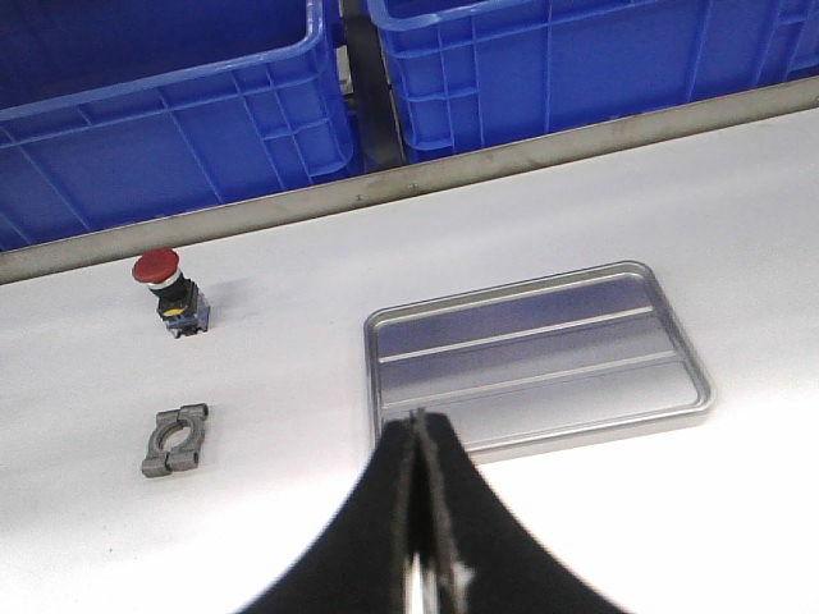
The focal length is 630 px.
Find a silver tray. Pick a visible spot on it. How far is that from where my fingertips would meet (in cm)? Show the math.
Where the fingertips would meet: pixel (421, 465), depth ≈ 11.7 cm
Silver tray: pixel (572, 358), depth ≈ 46.0 cm
Forward = object depth − fingertip depth = 46.0 − 11.7 = 34.3 cm
Right of the fingertips ≈ 11.9 cm
Down from the fingertips ≈ 1.6 cm
Straight-line distance = √(forward² + right² + down²) = √(34.3² + 11.9² + 1.6²) = 36.3 cm
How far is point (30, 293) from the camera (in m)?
0.641
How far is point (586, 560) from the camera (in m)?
0.367
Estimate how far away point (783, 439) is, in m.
0.395
